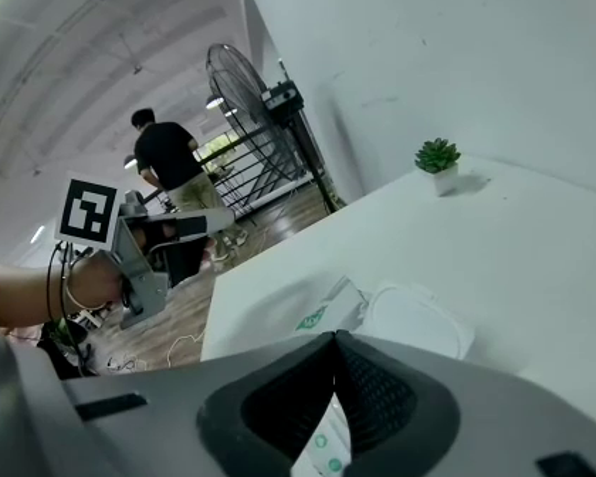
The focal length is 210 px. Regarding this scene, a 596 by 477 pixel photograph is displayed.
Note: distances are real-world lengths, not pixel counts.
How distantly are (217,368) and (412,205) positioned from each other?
0.341 metres

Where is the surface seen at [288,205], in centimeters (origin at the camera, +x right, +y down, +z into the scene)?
(-13.1, -45.0, 291.4)

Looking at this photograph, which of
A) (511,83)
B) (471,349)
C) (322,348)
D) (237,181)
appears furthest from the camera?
(237,181)

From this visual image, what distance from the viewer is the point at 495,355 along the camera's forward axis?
0.115 metres

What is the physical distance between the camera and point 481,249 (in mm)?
190

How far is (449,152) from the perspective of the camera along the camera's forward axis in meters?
0.255

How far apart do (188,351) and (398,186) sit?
1878 millimetres

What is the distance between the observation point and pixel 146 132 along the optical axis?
1518 mm

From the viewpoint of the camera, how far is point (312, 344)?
100 mm

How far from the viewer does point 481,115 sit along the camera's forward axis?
0.265 metres

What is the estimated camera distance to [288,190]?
3.289 meters

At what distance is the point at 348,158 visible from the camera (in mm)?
1163

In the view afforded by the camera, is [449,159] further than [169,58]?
No

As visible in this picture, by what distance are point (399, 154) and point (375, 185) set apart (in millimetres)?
350

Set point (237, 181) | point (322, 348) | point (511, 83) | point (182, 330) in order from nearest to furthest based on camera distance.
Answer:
point (322, 348)
point (511, 83)
point (182, 330)
point (237, 181)

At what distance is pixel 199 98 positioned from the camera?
390.5 cm

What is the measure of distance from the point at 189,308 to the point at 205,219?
2.160 metres

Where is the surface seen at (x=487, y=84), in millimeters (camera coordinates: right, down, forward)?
(304, -259, 218)

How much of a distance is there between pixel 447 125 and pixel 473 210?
26.1 centimetres

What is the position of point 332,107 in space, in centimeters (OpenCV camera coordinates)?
(15.8, -67.1, 97.3)

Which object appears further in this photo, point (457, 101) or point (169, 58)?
point (169, 58)

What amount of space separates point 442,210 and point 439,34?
34.4 cm

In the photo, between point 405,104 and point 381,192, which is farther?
point 405,104
